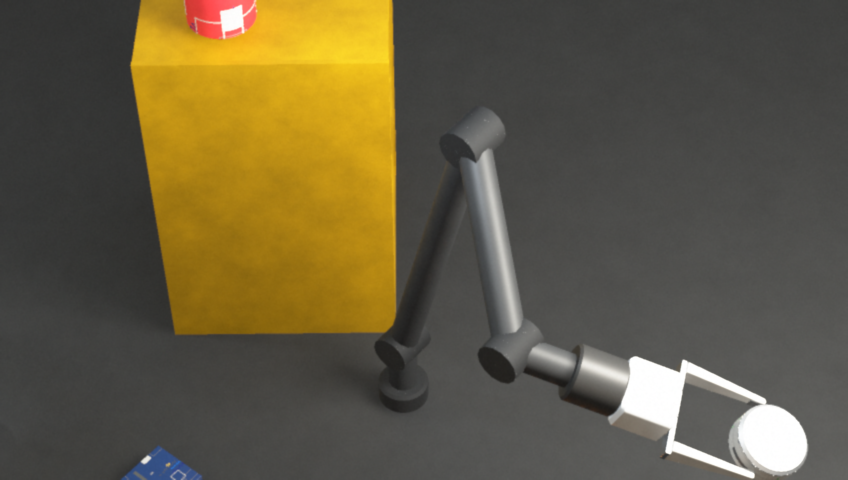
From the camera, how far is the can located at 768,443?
2.02 metres

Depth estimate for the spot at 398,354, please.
2.37 metres

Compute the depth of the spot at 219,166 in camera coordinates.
2.32 metres

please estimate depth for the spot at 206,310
2.52 metres

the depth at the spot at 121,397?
2.49 metres

